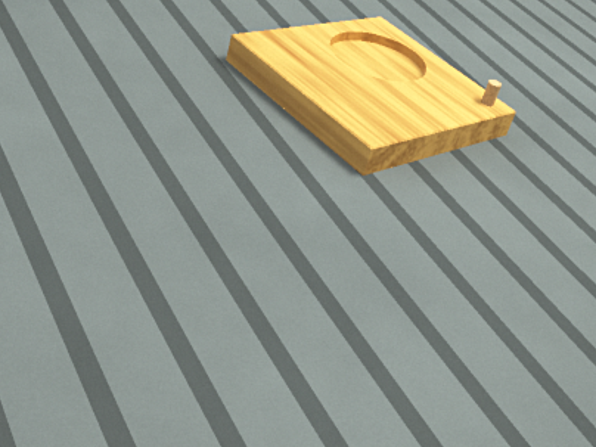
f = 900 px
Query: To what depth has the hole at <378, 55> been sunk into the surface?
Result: 0.4 cm.
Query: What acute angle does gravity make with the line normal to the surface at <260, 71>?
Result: 89°.
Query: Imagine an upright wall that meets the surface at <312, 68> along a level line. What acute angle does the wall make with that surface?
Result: 90°.
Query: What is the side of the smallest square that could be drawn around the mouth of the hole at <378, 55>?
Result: 3.7 cm.
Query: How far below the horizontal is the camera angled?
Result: 36°.
